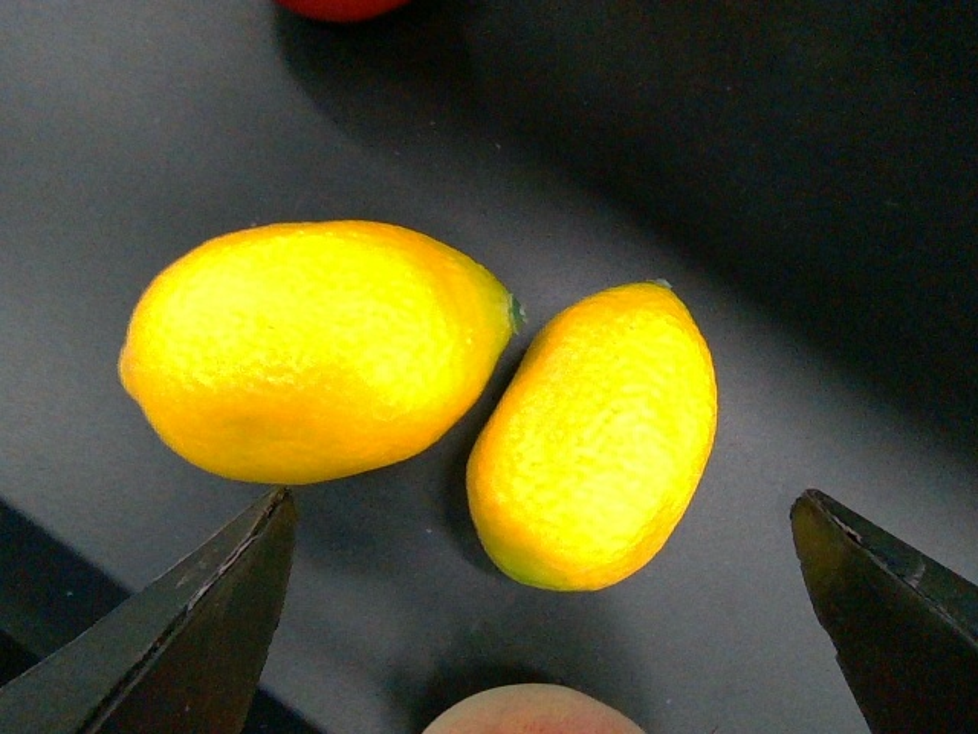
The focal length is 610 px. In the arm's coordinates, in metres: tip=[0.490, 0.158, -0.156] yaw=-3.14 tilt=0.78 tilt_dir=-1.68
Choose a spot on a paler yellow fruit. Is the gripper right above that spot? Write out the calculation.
Paler yellow fruit: pixel (592, 450)
Spot straight below the gripper: (511, 514)
Gap right in the picture ≈ 0.016 m
Gap up in the picture ≈ 0.013 m
Picture right, in the arm's axes = (cos(yaw), sin(yaw)) = (cos(-3.14), sin(-3.14)) = (-1.000, -0.002)
Picture up, in the arm's axes = (-sin(yaw), cos(yaw)) = (0.002, -1.000)
Move = gap right * picture right + gap up * picture up = 0.016 * (-1.000, -0.002) + 0.013 * (0.002, -1.000) = (-0.016, -0.013) m
Goal = tip + move = (0.490, 0.158) + (-0.016, -0.013) = (0.474, 0.145) m
Length of the move = sqrt((-0.016)^2 + (-0.013)^2) = 0.021 m
Lined up (within 0.02 m)? 0.021 >= 0.02, so no
